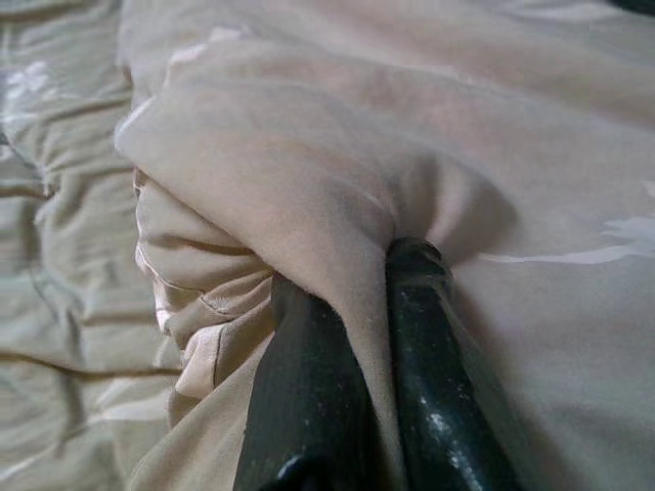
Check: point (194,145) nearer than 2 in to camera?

Nope.

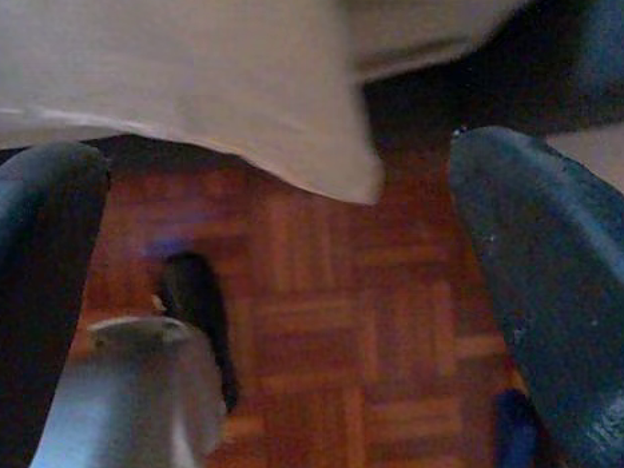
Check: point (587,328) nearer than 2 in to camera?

Nope.

